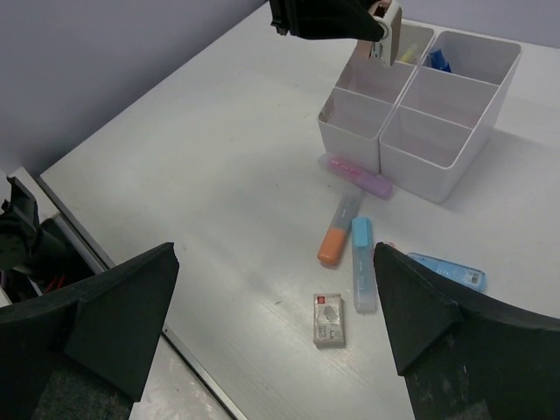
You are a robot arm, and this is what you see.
Find: distance between gripper tips and the pink marker at x=378, y=185. Measure in cm. Answer in a sentence.

Right now, the pink marker at x=378, y=185 is 32.8 centimeters from the gripper tips.

How far is the light blue marker at x=362, y=235 displaced sideways from the gripper fingers? Measure in cm. Answer in a sentence.

With respect to the gripper tips, the lateral displacement of the light blue marker at x=362, y=235 is 9.5 centimeters right.

Tell me whether the orange marker at x=329, y=254 is left or right of the end effector. Answer in a sentence.

Relative to the gripper, the orange marker at x=329, y=254 is on the right.

fingertips to the orange marker at x=329, y=254, forward component along the gripper's pointing direction only? Measure in cm. Answer in a sentence.

Moving straight along its axis, the tool tip reaches the level of the orange marker at x=329, y=254 after 14.0 centimeters.

How far are the pincers' tips from the small grey box-like eraser? Measure in cm. Reply in plain English.

Distance from the fingertips to the small grey box-like eraser: 24.6 centimeters.

